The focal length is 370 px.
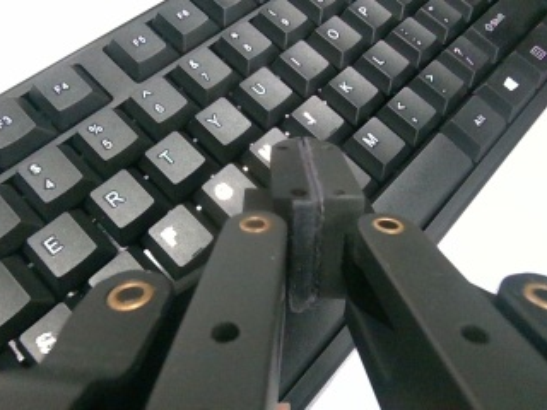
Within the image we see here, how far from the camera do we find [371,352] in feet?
0.23

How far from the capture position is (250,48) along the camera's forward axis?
0.13 metres

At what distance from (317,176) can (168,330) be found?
4.5 cm

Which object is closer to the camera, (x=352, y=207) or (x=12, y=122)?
(x=352, y=207)

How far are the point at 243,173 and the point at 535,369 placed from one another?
83 millimetres

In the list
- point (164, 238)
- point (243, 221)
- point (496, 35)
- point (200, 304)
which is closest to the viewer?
point (200, 304)

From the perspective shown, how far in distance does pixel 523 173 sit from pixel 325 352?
111 millimetres

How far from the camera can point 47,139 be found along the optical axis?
110mm

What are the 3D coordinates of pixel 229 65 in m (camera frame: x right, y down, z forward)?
(-0.015, -0.048, 0.129)

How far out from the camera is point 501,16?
0.493 ft

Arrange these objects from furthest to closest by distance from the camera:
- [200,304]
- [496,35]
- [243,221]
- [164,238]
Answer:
[496,35] → [164,238] → [243,221] → [200,304]

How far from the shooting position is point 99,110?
0.11 meters

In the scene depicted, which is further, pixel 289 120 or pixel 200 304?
pixel 289 120

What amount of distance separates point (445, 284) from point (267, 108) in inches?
3.12

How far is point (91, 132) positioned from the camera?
0.11 metres

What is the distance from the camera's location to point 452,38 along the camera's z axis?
0.15m

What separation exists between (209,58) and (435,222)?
9.0 cm

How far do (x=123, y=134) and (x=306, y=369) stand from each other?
0.08 metres

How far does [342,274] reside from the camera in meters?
0.08

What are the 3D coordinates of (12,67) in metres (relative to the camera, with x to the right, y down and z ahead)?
(-0.098, -0.052, 0.139)

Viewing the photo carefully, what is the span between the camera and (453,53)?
0.455 ft

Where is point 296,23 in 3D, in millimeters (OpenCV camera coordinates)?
(8, -66, 133)
